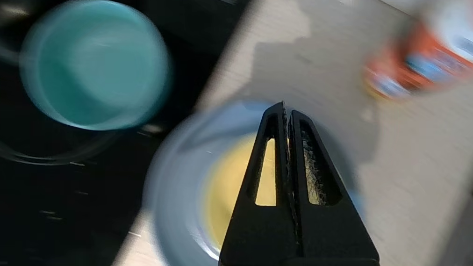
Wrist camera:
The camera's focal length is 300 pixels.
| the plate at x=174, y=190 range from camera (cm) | 29.3 |
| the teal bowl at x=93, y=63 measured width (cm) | 11.2 |
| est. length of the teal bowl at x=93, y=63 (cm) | 15.8 |
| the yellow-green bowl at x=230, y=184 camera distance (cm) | 28.9 |
